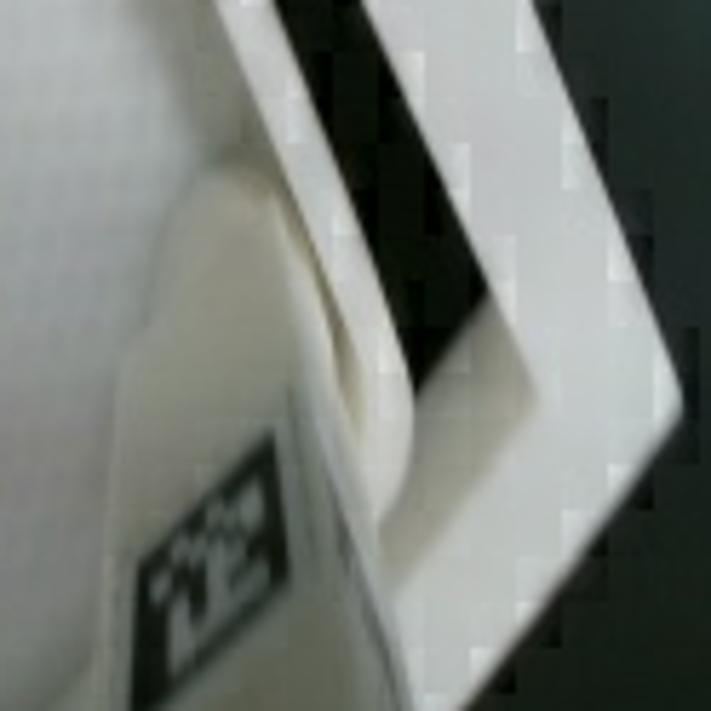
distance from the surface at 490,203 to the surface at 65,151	7.8 centimeters
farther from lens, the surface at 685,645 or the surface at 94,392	The surface at 685,645
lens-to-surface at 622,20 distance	18.5 centimeters
